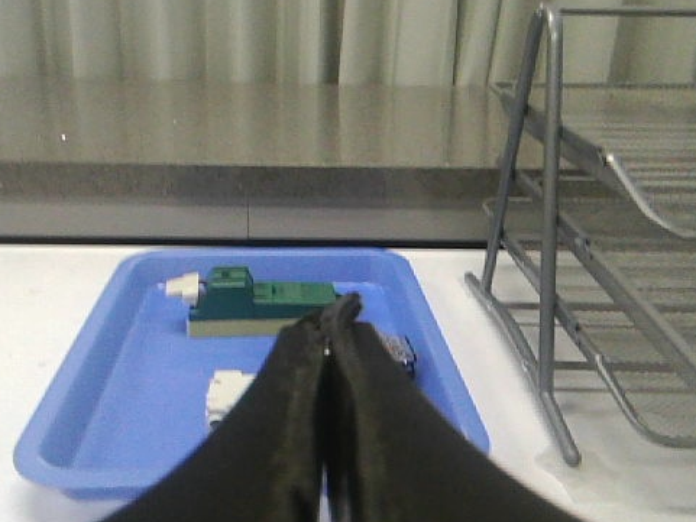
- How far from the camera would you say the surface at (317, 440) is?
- Roughly 9.3 cm
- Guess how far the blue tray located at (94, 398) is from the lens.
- Roughly 47.1 cm
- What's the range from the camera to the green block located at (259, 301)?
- Roughly 55.9 cm
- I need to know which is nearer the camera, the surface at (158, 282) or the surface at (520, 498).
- The surface at (520, 498)
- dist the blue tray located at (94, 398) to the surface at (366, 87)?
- Roughly 87.0 cm
